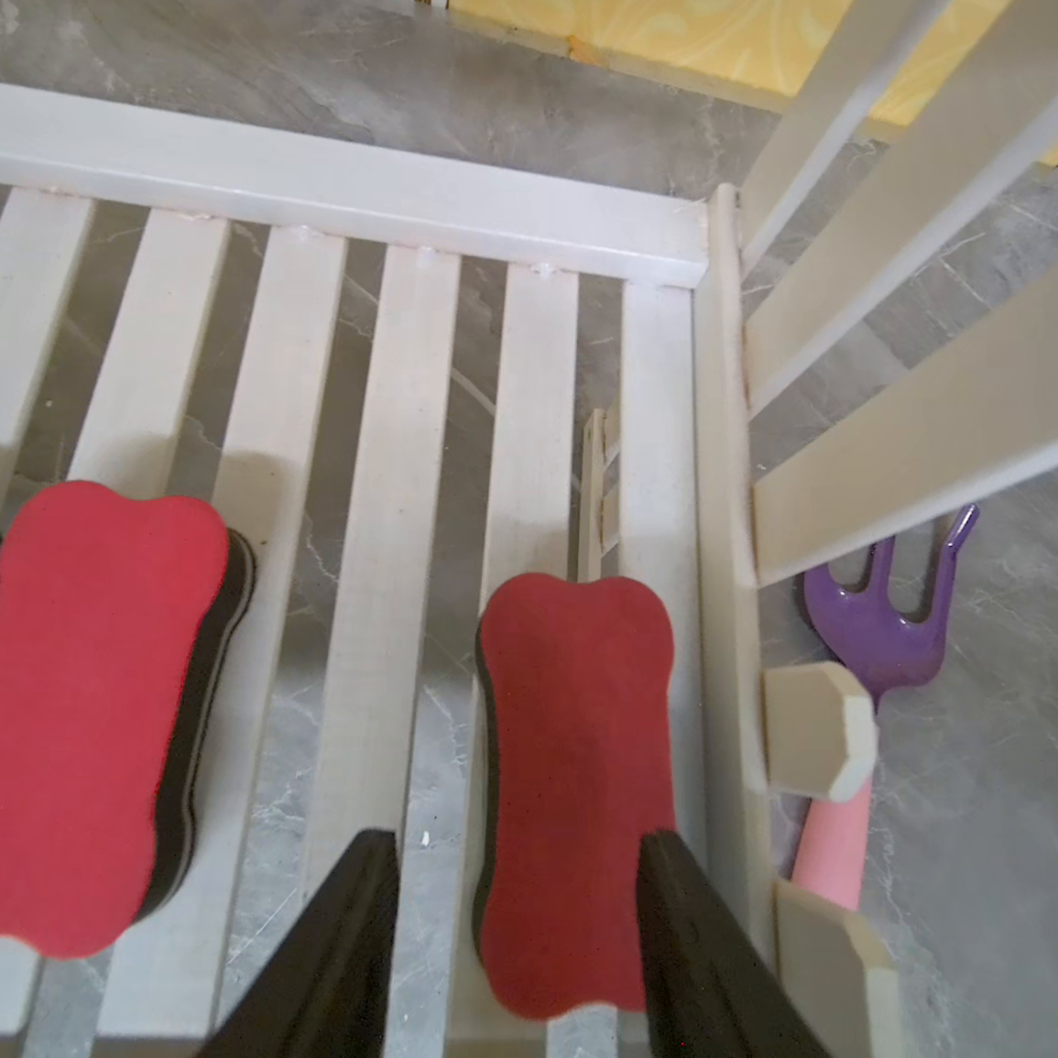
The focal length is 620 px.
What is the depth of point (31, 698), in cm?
10.3
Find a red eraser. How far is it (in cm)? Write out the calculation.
Location: (572, 643)
Edge pixels: (489, 795), (672, 798)
Span in the image = sqrt((672 - 489)^2 + (798 - 795)^2) = 183 px
True span: about 3.4 cm
Distance = focal length * true span / span in the image = 620 * 3.4 / 183 = 11.5 cm
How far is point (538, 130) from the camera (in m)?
0.357
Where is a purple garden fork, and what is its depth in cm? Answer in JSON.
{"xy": [895, 651], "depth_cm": 28.5}
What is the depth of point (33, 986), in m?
0.108
